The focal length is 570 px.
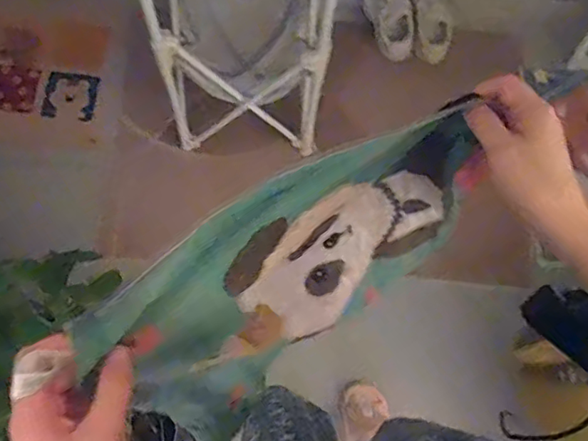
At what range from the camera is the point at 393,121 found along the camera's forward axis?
1.794 meters

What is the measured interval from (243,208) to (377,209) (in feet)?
0.633

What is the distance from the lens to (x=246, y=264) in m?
0.426

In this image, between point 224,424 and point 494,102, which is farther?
point 224,424

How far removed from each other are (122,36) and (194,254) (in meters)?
1.489

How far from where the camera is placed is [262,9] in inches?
62.49

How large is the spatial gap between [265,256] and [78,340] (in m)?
0.161

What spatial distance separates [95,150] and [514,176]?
146.9 cm

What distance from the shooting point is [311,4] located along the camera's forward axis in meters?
1.396

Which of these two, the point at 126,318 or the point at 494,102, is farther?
the point at 494,102

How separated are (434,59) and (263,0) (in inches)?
20.73

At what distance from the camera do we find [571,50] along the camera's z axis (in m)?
1.759

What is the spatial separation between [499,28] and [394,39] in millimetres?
359

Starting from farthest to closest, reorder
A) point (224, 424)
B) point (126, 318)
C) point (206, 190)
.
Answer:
point (206, 190)
point (224, 424)
point (126, 318)

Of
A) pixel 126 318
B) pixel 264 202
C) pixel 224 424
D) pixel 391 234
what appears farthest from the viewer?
pixel 391 234

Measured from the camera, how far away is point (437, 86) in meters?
1.747

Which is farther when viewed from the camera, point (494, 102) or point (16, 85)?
point (16, 85)

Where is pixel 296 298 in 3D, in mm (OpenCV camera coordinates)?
(2, 74, 528)

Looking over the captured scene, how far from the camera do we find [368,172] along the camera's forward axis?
474 millimetres

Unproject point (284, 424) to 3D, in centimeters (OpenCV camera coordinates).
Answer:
(-1.4, 29.3, 78.8)

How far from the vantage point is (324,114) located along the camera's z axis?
175.9 centimetres

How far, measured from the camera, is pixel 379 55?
1734 mm

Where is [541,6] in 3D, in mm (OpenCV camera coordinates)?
(715, -612, 1725)
